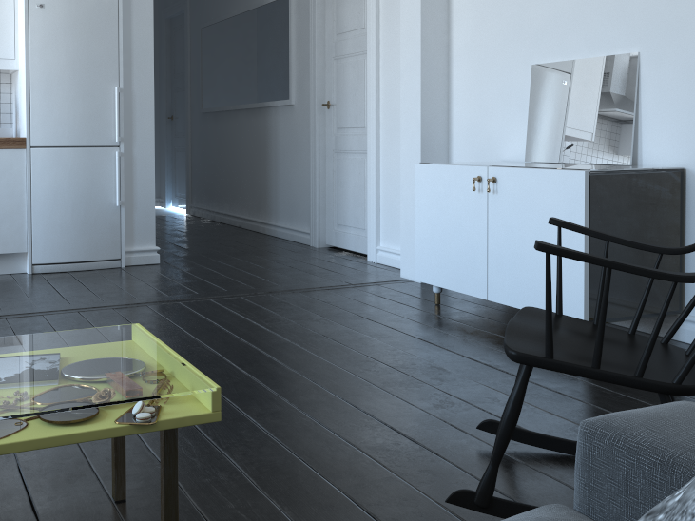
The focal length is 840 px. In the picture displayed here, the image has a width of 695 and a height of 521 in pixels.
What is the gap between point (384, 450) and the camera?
2400mm

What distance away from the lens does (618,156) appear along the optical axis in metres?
3.83

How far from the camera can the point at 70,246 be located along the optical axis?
17.7 feet

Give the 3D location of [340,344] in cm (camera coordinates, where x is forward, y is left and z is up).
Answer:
(357, 3, -35)

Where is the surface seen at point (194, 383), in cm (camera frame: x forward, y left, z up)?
(757, 137, -109)

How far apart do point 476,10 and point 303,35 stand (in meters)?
2.28

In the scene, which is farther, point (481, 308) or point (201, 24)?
point (201, 24)

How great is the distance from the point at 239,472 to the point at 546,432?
925mm

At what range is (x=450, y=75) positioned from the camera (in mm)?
4959

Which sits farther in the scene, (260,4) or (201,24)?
(201,24)

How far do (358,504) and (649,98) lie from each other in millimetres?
2456

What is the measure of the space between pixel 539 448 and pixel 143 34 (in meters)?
4.16

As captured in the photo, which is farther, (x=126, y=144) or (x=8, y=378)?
(x=8, y=378)

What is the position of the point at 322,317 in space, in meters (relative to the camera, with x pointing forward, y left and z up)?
(4.11, 0.12, -0.27)

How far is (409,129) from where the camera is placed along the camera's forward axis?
5030mm

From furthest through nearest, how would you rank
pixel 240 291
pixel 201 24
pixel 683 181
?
pixel 201 24 > pixel 683 181 > pixel 240 291

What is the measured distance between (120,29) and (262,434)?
12.2 ft

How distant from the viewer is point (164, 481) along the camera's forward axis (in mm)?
1635

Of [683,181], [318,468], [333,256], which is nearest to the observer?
[318,468]

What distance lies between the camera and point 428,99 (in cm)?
492

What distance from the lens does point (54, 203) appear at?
209 inches

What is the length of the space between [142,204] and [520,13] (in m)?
2.82

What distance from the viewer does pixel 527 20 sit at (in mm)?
4330
